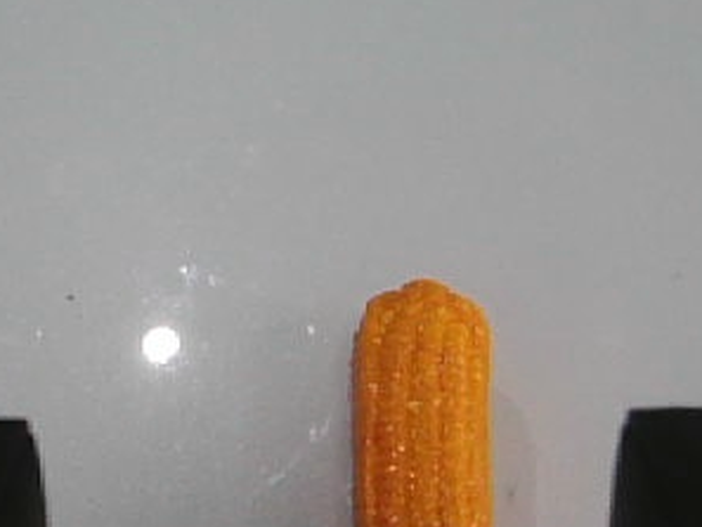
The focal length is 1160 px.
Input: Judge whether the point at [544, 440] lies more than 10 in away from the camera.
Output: yes
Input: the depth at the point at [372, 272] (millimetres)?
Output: about 446 mm
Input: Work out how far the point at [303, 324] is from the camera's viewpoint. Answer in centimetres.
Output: about 43.6 cm
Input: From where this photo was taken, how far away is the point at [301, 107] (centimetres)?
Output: about 49.4 cm
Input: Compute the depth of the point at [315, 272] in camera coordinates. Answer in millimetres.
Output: about 448 mm
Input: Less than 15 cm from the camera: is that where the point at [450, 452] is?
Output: no
